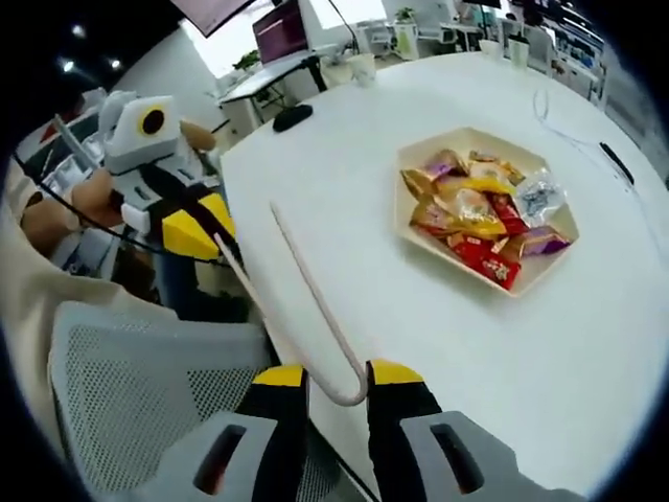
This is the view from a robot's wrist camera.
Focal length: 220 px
I want to know how far the point at (377, 327) is from the camera.
Options: 29.1 centimeters | 11.0 centimeters | 6.7 centimeters | 17.9 centimeters
17.9 centimeters
Along the optical axis, what's the offset from the point at (489, 301) to the point at (484, 140)?
Options: 4.9 centimeters | 1.8 centimeters | 2.9 centimeters
4.9 centimeters
How much distance separates the camera from the point at (372, 135)?
Options: 19.9 centimeters | 30.6 centimeters
30.6 centimeters
Farther one, the point at (459, 400) or the point at (388, 218)?
Options: the point at (388, 218) | the point at (459, 400)
the point at (388, 218)
I'd like the distance from the camera to the point at (203, 414).
Options: 14.6 centimeters | 7.1 centimeters | 3.4 centimeters
14.6 centimeters
